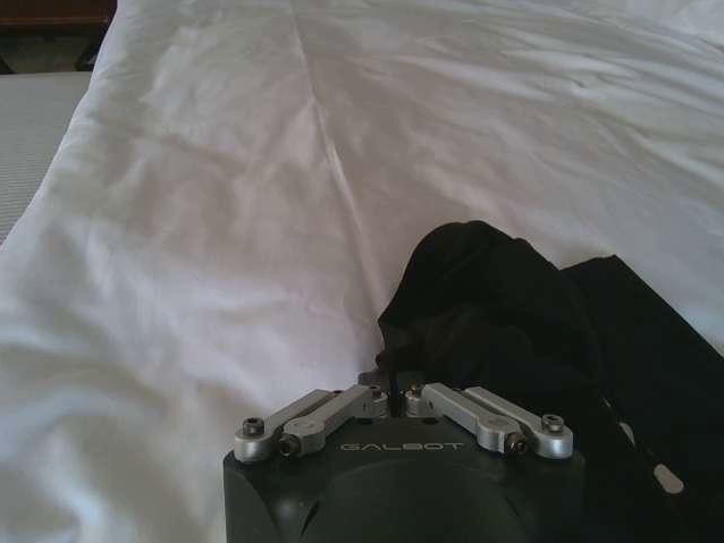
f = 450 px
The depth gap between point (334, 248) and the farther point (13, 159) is 42.3 centimetres.
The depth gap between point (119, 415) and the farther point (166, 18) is 56.3 centimetres.
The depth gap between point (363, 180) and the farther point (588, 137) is 9.5 centimetres.
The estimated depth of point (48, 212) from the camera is 37.8 centimetres.
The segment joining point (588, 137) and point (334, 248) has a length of 35.4 centimetres.
